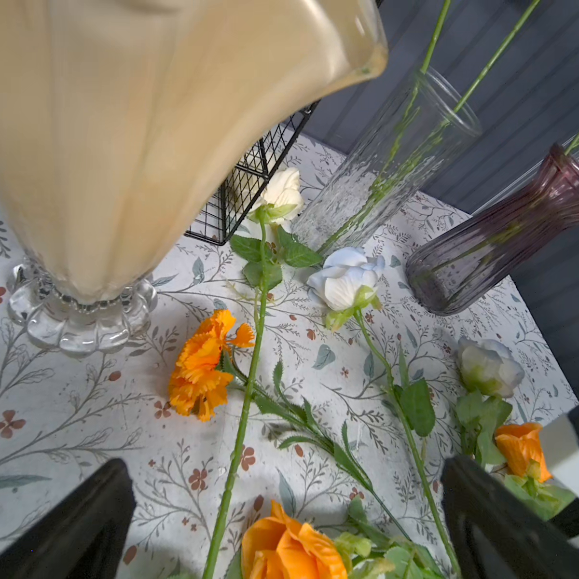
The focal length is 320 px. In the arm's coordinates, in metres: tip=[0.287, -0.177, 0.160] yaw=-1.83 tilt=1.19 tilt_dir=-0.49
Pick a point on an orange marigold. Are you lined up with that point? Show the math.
Orange marigold: pixel (199, 382)
Going straight down, the gripper lands at: (165, 517)
Error right in the image ≈ -0.001 m
Error up in the image ≈ 0.066 m
Image right, in the arm's axes = (cos(yaw), sin(yaw)) = (cos(-1.83), sin(-1.83)) = (-0.256, -0.967)
Image up, in the arm's axes = (-sin(yaw), cos(yaw)) = (0.967, -0.256)
Move = error right * image right + error up * image up = -0.001 * (-0.256, -0.967) + 0.066 * (0.967, -0.256) = (0.064, -0.016) m
New position = tip + move = (0.287, -0.177) + (0.064, -0.016) = (0.351, -0.193) m
Length of the move = sqrt(0.064^2 + (-0.016)^2) = 0.066 m
Lined up (within 0.02 m)? 0.066 >= 0.02, so no
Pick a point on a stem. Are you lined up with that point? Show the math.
Stem: pixel (263, 300)
Going straight down, the gripper lands at: (165, 517)
Error right in the image ≈ 0.050 m
Error up in the image ≈ 0.156 m
Image right, in the arm's axes = (cos(yaw), sin(yaw)) = (cos(-1.83), sin(-1.83)) = (-0.256, -0.967)
Image up, in the arm's axes = (-sin(yaw), cos(yaw)) = (0.967, -0.256)
Move = error right * image right + error up * image up = 0.050 * (-0.256, -0.967) + 0.156 * (0.967, -0.256) = (0.138, -0.088) m
New position = tip + move = (0.287, -0.177) + (0.138, -0.088) = (0.425, -0.265) m
Length of the move = sqrt(0.138^2 + (-0.088)^2) = 0.164 m
Lined up (within 0.02 m)? 0.164 >= 0.02, so no
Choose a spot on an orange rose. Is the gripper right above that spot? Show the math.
Orange rose: pixel (286, 551)
Going straight down, the gripper lands at: (165, 517)
Error right in the image ≈ 0.058 m
Error up in the image ≈ -0.016 m
Image right, in the arm's axes = (cos(yaw), sin(yaw)) = (cos(-1.83), sin(-1.83)) = (-0.256, -0.967)
Image up, in the arm's axes = (-sin(yaw), cos(yaw)) = (0.967, -0.256)
Move = error right * image right + error up * image up = 0.058 * (-0.256, -0.967) + (-0.016) * (0.967, -0.256) = (-0.030, -0.052) m
New position = tip + move = (0.287, -0.177) + (-0.030, -0.052) = (0.257, -0.229) m
Length of the move = sqrt((-0.030)^2 + (-0.052)^2) = 0.060 m
Lined up (within 0.02 m)? 0.060 >= 0.02, so no
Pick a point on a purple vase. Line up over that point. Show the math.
Purple vase: pixel (473, 256)
Going straight down, the gripper lands at: (165, 517)
Error right in the image ≈ 0.309 m
Error up in the image ≈ 0.266 m
Image right, in the arm's axes = (cos(yaw), sin(yaw)) = (cos(-1.83), sin(-1.83)) = (-0.256, -0.967)
Image up, in the arm's axes = (-sin(yaw), cos(yaw)) = (0.967, -0.256)
Move = error right * image right + error up * image up = 0.309 * (-0.256, -0.967) + 0.266 * (0.967, -0.256) = (0.178, -0.367) m
New position = tip + move = (0.287, -0.177) + (0.178, -0.367) = (0.465, -0.544) m
Length of the move = sqrt(0.178^2 + (-0.367)^2) = 0.408 m
Already lined up (within 0.02 m)? 0.408 >= 0.02, so no
